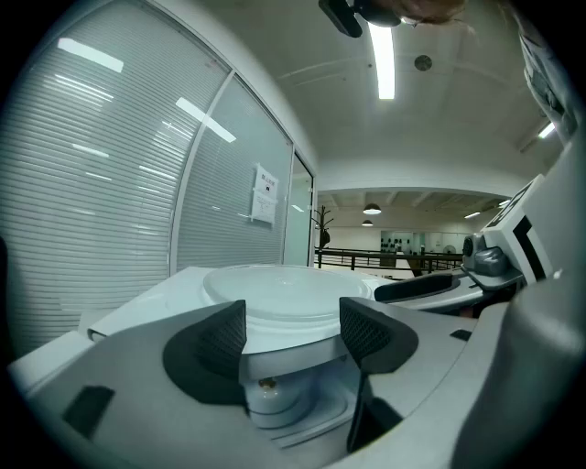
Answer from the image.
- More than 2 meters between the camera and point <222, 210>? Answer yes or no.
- no
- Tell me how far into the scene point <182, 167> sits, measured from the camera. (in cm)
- 54.1 centimeters
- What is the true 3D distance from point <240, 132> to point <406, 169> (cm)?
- 241.7 centimeters
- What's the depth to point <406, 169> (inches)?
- 69.9 inches
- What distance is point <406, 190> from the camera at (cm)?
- 184.3 centimeters
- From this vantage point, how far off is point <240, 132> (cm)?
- 85.5 centimeters
